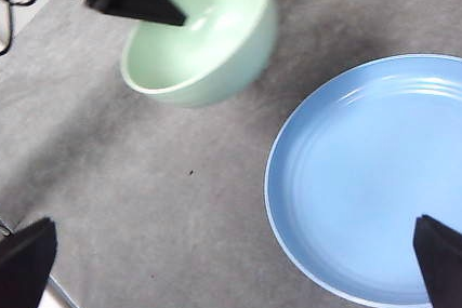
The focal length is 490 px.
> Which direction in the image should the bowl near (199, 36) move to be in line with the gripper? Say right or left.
Right.
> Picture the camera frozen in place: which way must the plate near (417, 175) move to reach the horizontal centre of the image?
Left.
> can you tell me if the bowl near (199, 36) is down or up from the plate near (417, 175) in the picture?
Up.
